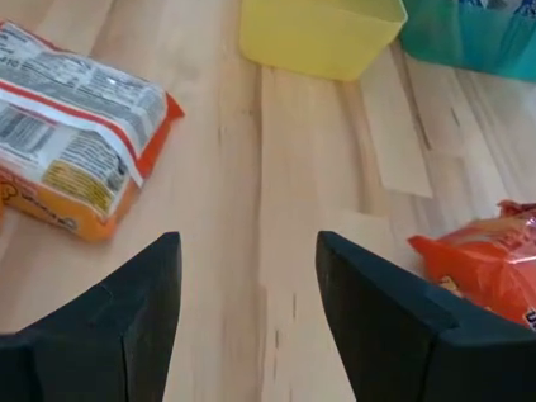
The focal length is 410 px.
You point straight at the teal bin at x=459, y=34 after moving 222 mm to the right and 45 mm up.
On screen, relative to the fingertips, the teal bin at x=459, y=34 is higher.
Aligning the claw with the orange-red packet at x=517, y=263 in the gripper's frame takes 158 mm to the right and 70 mm down.
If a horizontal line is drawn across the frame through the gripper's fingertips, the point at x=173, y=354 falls below it.
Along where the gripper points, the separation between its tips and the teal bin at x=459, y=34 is 318 mm.
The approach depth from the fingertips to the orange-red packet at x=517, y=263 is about 101 mm.
